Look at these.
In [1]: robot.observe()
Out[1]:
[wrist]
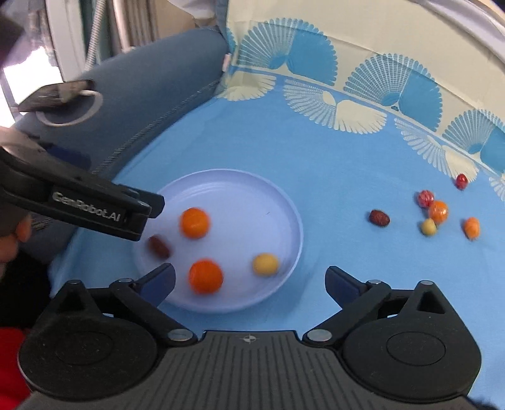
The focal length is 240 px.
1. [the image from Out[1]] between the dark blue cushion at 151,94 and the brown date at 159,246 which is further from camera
dark blue cushion
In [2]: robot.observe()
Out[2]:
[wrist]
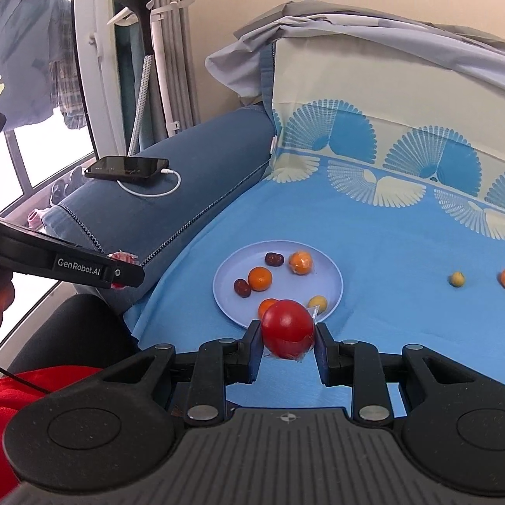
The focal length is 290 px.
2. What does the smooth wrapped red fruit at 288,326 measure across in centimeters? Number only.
2.3
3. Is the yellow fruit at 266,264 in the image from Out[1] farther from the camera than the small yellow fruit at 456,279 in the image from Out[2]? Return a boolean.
false
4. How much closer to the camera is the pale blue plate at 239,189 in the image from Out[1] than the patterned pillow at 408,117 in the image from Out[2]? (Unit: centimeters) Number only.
31.1
